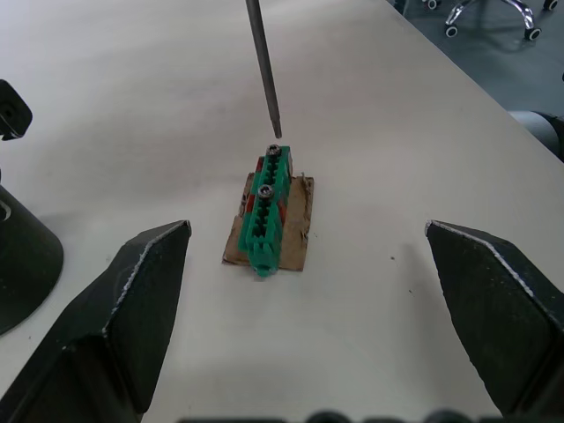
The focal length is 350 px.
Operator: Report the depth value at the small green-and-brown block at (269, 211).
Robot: 114 mm.
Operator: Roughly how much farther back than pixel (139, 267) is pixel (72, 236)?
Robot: 74 mm.
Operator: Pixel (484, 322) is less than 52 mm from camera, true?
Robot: Nope.
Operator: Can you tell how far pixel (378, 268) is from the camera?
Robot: 115 mm.
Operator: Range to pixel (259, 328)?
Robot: 107 mm.
